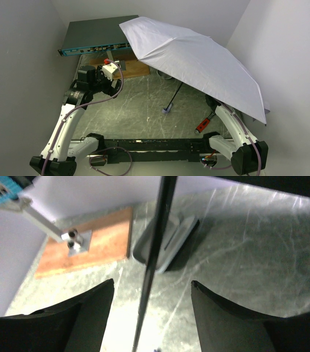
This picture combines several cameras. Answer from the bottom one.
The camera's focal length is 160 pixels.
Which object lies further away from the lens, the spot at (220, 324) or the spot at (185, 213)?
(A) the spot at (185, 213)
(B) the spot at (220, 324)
A
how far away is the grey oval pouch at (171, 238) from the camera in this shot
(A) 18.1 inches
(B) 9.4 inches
A
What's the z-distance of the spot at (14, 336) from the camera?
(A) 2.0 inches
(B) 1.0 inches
A
